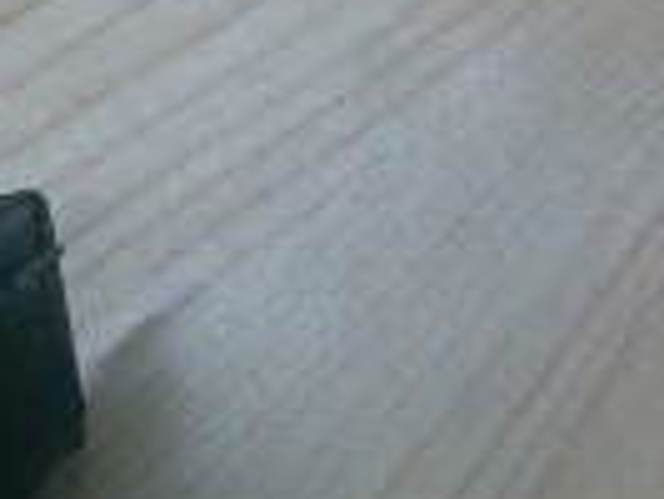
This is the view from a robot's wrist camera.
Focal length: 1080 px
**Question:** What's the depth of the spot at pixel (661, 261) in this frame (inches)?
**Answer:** roughly 3.9 in

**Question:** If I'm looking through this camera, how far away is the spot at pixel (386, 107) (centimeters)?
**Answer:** roughly 11.0 cm

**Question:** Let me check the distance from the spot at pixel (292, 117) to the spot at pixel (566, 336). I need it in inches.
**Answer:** roughly 1.4 in

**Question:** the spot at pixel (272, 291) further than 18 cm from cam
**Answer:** no

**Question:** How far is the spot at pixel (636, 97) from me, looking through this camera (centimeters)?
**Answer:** roughly 10.7 cm

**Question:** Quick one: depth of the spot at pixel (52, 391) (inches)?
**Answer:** roughly 3.5 in

